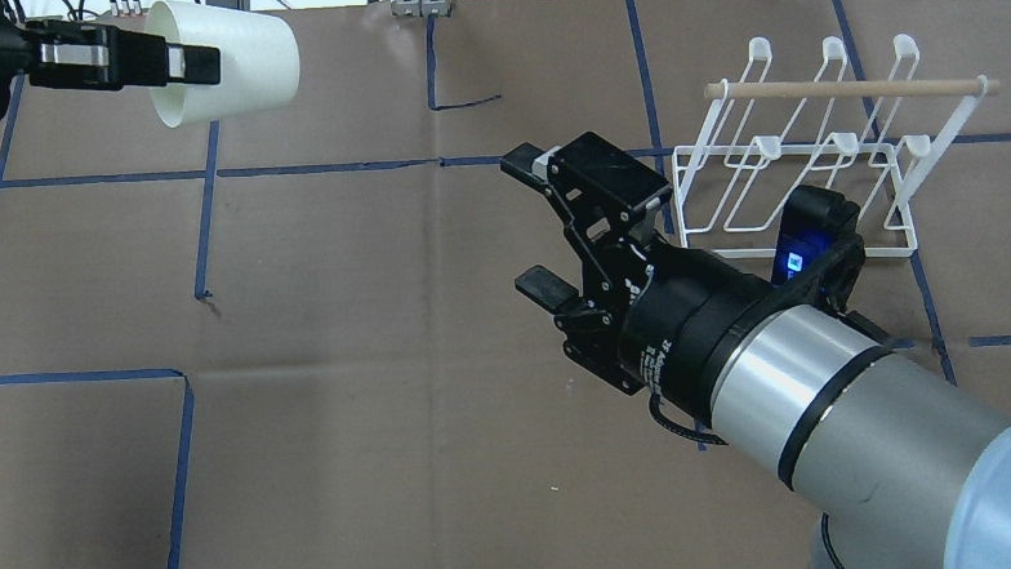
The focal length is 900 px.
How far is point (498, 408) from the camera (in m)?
0.863
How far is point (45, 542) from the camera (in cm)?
82.9
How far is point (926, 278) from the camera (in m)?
0.898
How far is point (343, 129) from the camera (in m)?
1.007
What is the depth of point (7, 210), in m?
0.989
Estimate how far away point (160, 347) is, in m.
0.906
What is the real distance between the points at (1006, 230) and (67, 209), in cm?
98.1
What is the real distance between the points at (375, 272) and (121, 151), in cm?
33.5
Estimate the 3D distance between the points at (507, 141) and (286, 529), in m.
0.484
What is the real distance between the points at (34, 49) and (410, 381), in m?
0.491
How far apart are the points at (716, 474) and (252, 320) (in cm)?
47.3
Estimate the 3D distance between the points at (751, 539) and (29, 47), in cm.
67.4
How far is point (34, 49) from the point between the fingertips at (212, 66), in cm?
12.2
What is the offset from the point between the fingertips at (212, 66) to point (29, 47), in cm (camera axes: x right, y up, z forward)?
-7.0, -2.5, -10.0
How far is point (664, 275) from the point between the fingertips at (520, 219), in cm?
12.8
